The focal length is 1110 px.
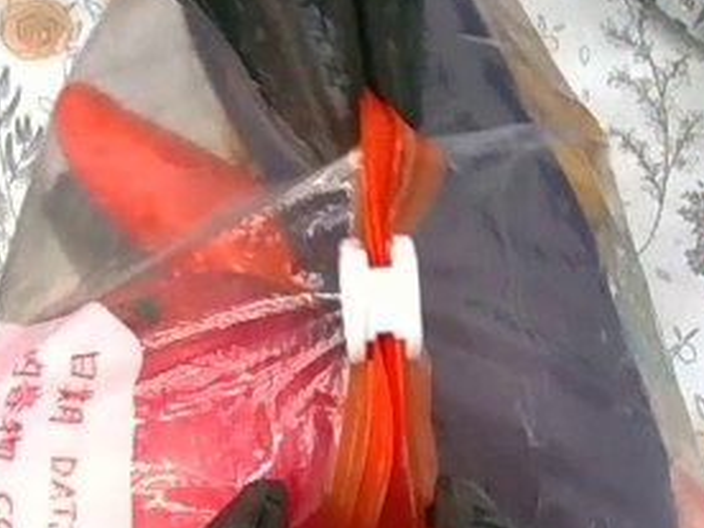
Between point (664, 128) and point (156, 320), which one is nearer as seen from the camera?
point (156, 320)

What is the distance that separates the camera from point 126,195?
0.172 metres

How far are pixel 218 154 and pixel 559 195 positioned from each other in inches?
2.06

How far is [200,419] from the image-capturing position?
153mm

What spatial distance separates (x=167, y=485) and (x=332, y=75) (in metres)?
0.061

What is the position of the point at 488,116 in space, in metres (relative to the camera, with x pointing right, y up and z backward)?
(0.020, 0.022, -0.168)

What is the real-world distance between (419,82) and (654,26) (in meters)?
0.319

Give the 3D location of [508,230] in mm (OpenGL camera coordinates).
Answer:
(23, 5, -163)

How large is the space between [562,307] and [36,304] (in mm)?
80

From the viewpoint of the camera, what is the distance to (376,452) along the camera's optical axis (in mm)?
136

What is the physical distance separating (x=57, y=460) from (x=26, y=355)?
17 mm

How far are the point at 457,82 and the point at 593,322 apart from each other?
1.61 inches

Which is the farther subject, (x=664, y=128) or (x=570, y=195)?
(x=664, y=128)

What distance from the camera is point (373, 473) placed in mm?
135

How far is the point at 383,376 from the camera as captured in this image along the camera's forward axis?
5.39 inches

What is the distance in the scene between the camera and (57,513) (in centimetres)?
15.3

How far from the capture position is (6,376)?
0.163 metres

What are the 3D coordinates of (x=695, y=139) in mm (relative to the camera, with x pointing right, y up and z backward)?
(128, 46, -414)

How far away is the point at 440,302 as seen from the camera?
5.98 inches

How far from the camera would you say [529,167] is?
0.169 m
